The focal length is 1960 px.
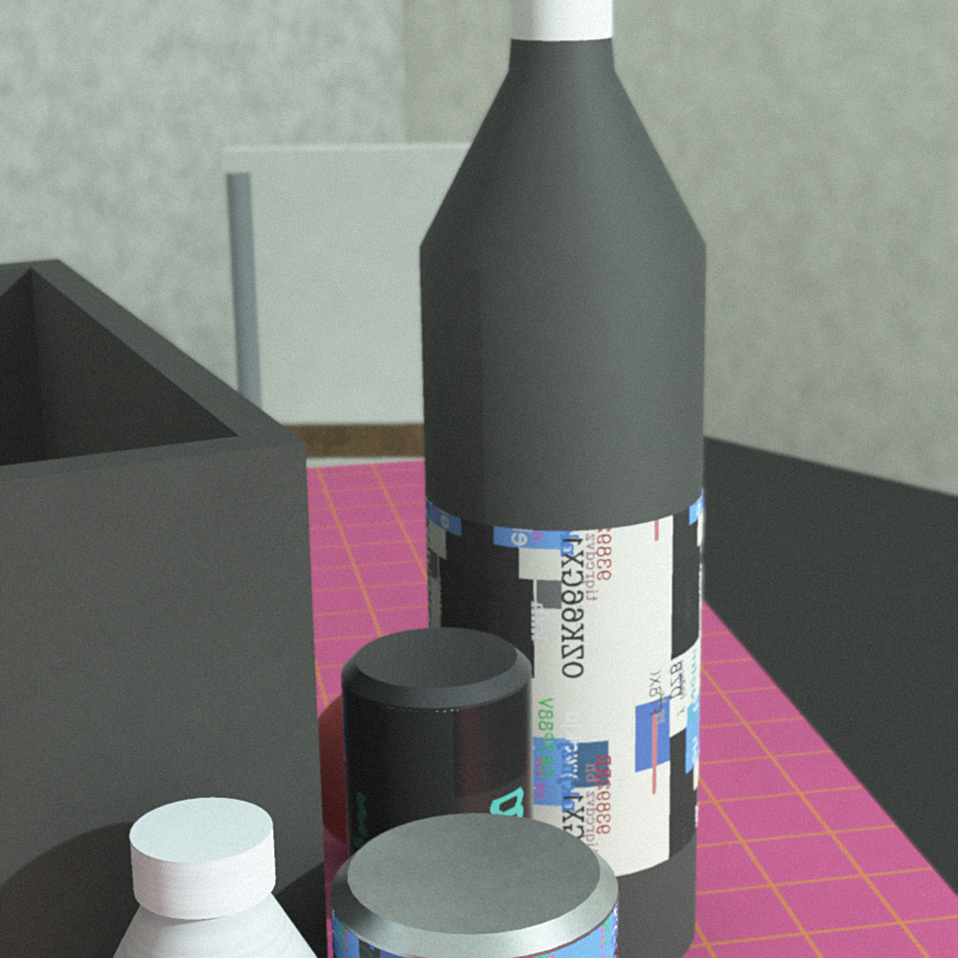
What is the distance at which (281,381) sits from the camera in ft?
7.902

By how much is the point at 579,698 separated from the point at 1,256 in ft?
11.965

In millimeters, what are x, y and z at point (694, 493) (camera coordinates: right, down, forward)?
(66, 5, 603)

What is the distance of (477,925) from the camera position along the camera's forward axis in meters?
0.425

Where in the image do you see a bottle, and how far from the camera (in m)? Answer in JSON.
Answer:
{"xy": [577, 449], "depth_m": 0.573}

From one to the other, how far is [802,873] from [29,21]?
3617 mm

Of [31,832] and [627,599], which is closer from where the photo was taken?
[31,832]

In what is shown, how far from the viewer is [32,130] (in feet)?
13.282

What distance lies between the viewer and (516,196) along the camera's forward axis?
1.855 ft

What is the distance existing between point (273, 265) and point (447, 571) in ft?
5.911

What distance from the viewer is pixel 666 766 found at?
615 millimetres

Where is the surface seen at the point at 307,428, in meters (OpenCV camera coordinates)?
(-0.243, -0.071, 2.768)

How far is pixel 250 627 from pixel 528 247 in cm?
16.8

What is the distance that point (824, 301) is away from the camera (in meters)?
3.935

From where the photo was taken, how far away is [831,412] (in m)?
3.981

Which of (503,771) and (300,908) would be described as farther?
(503,771)

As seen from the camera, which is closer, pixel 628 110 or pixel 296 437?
pixel 296 437

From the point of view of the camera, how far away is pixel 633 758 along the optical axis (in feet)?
1.989
